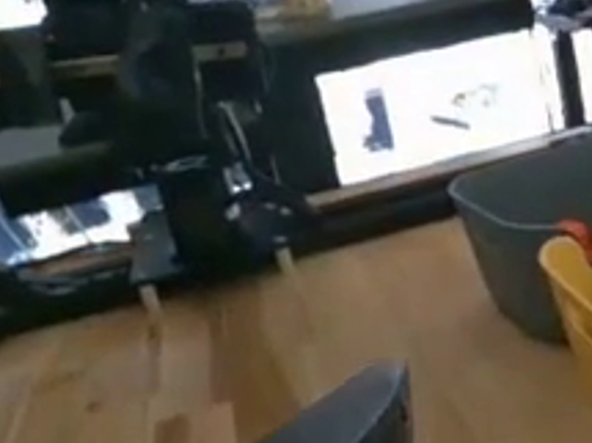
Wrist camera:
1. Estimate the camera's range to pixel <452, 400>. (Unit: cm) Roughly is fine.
About 48cm
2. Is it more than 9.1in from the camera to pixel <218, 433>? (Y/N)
Y
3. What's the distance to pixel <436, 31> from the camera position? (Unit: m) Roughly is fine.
About 1.16m
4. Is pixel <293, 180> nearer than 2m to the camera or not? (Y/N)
Y
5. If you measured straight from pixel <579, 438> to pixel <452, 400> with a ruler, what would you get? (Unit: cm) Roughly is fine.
About 9cm
